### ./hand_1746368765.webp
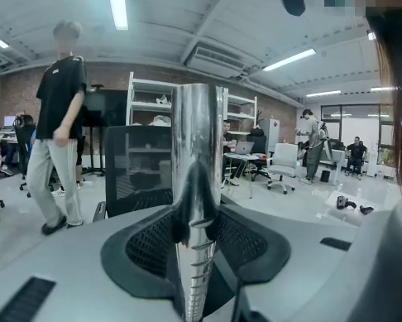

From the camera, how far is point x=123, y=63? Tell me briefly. The estimated depth of point x=123, y=63 from the camera is 2.12 m.
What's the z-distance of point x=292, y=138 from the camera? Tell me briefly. Along the camera's viewing axis, point x=292, y=138 is 5.22 m out.
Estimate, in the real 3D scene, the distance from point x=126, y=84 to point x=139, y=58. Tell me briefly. The 3D distance between point x=126, y=84 and point x=139, y=58 comes to 0.70 m.
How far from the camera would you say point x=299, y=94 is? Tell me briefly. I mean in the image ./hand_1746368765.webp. The estimated depth of point x=299, y=94 from the camera is 4.18 m.
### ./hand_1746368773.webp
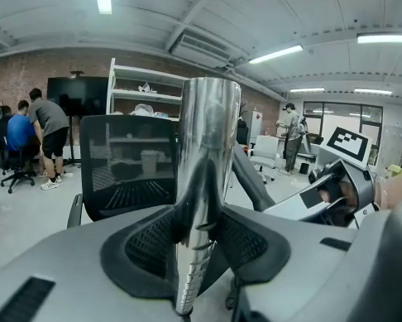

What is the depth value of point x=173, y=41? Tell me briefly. Point x=173, y=41 is at a depth of 2.01 m.
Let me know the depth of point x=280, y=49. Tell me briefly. The depth of point x=280, y=49 is 1.68 m.
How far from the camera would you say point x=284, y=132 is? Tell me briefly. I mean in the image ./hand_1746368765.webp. Point x=284, y=132 has a depth from the camera of 4.88 m.
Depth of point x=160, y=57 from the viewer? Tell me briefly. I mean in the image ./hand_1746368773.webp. Point x=160, y=57 appears at a camera distance of 2.38 m.
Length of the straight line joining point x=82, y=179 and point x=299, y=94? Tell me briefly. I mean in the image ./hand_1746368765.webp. Taking depth into account, point x=82, y=179 and point x=299, y=94 are 7.54 m apart.
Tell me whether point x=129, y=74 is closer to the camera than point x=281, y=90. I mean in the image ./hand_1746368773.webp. yes
